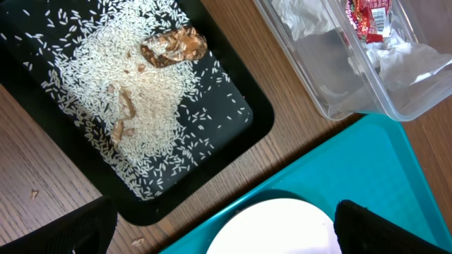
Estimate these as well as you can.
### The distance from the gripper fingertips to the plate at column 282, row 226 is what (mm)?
227 mm.

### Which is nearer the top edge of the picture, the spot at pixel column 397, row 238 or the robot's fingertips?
The robot's fingertips.

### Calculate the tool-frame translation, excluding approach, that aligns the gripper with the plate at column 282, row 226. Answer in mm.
71 mm to the right, then 168 mm down.

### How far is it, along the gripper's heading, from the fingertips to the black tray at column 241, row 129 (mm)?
177 mm.

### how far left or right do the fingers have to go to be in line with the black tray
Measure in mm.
17 mm to the right.

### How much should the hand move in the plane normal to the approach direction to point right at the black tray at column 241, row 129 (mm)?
17 mm to the right, then 51 mm down.

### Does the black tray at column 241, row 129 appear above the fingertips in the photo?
Yes.

